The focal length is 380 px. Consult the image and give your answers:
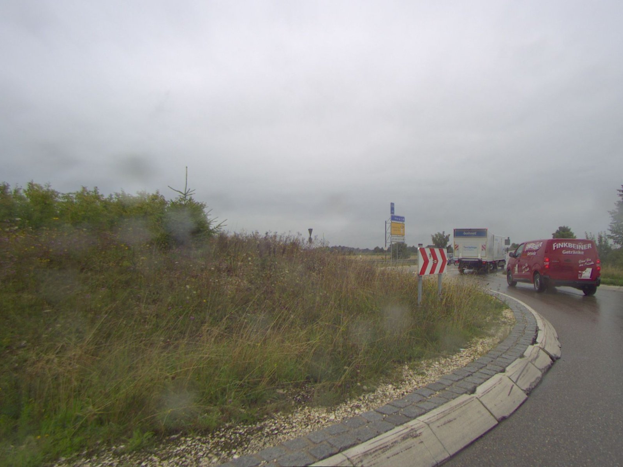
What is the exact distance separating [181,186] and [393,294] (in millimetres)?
4843

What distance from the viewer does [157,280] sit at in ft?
19.4

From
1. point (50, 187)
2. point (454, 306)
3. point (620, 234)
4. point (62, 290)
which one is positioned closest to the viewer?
point (62, 290)

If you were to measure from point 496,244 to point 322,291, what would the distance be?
3858 cm

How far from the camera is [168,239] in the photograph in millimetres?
7922

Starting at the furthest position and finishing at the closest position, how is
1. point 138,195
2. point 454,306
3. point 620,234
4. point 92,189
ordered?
point 620,234 > point 138,195 > point 92,189 > point 454,306

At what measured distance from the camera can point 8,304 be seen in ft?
16.1

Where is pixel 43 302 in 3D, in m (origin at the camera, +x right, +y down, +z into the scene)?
(-3.44, 0.85, 5.03)

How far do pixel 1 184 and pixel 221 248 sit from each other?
728 cm

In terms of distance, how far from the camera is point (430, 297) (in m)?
7.49

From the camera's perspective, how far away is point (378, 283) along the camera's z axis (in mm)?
7680

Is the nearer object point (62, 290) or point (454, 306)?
point (62, 290)

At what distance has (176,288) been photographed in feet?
18.3

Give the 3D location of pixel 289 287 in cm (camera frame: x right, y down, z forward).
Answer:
(-34, 81, 600)

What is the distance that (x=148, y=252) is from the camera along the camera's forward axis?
7.38 metres

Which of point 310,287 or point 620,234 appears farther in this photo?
point 620,234

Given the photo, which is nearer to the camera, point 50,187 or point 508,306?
point 508,306

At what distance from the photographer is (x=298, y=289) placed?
254 inches

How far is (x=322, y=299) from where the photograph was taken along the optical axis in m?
6.67

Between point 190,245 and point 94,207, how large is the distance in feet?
15.0

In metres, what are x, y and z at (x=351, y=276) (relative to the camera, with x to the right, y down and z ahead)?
(0.88, 0.90, 8.39)

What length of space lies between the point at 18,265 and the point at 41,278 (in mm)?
397

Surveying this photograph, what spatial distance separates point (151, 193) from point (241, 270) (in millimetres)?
8560
